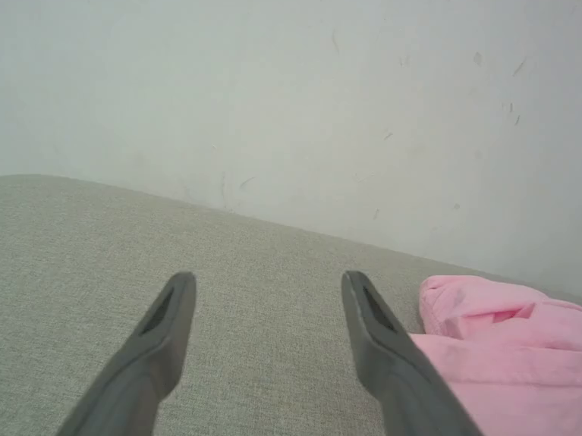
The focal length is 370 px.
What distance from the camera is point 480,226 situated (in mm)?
652

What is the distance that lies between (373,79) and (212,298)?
1.340 feet

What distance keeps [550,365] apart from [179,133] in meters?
0.543

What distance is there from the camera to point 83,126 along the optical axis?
1.924 ft

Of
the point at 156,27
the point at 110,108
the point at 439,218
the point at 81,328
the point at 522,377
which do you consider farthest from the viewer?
the point at 439,218

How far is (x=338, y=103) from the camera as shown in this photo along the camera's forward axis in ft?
1.861

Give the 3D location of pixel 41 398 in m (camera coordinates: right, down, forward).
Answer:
(-0.138, 0.100, 0.197)

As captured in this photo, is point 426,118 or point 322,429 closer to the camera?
point 322,429

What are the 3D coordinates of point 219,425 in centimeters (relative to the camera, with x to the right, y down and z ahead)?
(-4.0, 11.7, 20.6)

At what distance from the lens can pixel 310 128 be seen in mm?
583

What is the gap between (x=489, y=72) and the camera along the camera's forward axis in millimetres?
545

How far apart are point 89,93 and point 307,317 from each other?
0.493m

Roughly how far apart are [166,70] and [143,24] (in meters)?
0.065

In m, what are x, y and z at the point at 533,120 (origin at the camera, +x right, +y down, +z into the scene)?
(0.364, -0.146, 0.572)

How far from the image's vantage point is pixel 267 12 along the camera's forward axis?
51.6cm

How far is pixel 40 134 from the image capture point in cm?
59.3

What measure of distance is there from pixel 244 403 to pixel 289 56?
1.532ft

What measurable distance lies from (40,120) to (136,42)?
20.7 centimetres

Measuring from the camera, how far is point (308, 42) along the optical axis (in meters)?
0.532

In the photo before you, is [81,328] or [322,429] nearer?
[322,429]

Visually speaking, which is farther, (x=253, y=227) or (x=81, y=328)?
(x=253, y=227)

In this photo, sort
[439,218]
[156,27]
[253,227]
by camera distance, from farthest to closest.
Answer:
[439,218]
[156,27]
[253,227]

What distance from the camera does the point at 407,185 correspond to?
2.041 feet
